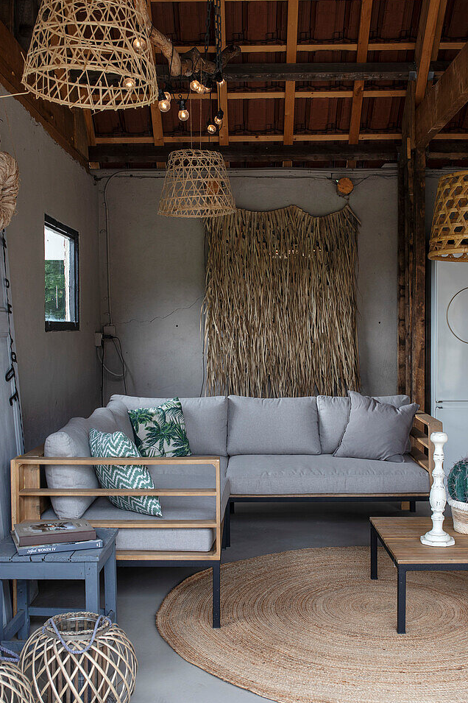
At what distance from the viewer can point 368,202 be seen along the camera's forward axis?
643cm

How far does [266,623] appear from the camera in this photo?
3.13m

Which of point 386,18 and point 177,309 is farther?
point 177,309

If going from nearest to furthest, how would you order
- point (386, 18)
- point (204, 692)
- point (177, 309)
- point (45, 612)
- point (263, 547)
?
point (204, 692), point (45, 612), point (263, 547), point (386, 18), point (177, 309)

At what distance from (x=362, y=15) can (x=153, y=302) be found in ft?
9.64

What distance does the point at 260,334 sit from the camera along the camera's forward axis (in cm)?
620

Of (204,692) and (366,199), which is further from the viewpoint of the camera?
(366,199)

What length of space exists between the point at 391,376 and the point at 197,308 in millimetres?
1900

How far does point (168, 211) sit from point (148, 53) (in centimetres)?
202

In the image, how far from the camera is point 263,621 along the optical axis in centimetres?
315

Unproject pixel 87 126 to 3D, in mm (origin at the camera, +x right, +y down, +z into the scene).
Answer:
(-1270, -1941, 6049)

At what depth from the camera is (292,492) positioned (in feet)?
14.0

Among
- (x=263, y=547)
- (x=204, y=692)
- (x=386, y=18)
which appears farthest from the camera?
(x=386, y=18)

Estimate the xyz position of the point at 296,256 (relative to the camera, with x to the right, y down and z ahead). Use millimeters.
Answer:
(564, -859, 6277)

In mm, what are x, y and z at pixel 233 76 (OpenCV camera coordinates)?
(-2, -2153, 5487)

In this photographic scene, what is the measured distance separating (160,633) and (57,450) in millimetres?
947

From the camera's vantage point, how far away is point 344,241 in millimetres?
6331

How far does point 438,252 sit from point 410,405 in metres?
1.61

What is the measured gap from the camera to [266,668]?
8.88ft

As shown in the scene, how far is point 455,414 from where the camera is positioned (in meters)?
5.57

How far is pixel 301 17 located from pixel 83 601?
4538 millimetres

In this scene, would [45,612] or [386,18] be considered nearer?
[45,612]

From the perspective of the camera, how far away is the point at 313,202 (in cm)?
642
